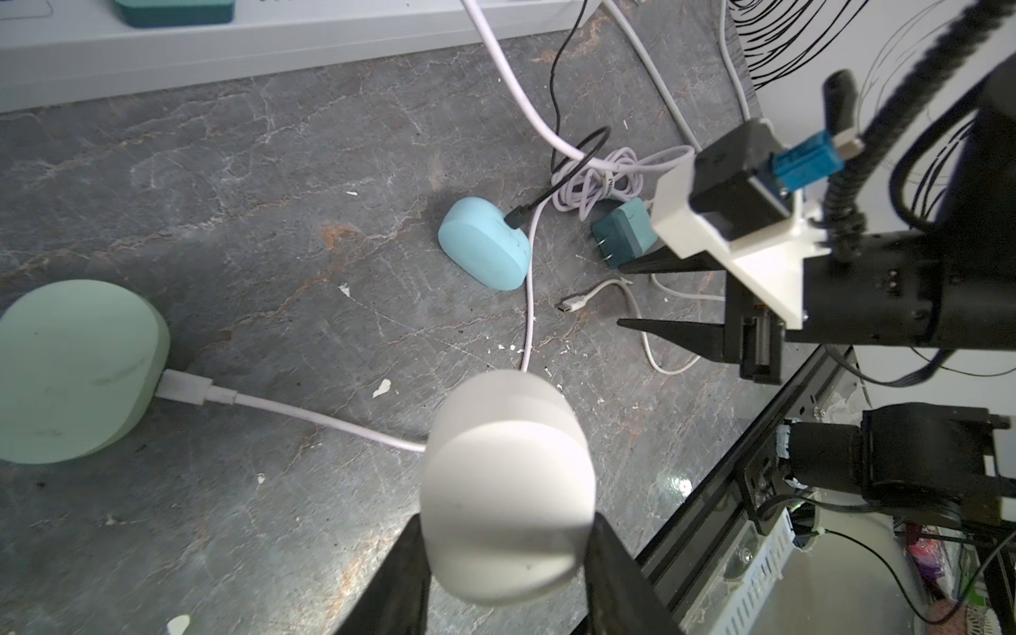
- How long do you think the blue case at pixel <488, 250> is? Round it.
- about 6 centimetres
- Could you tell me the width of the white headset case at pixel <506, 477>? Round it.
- about 4 centimetres
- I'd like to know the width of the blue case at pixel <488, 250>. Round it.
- about 4 centimetres
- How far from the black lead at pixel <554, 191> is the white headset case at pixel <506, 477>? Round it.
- about 22 centimetres
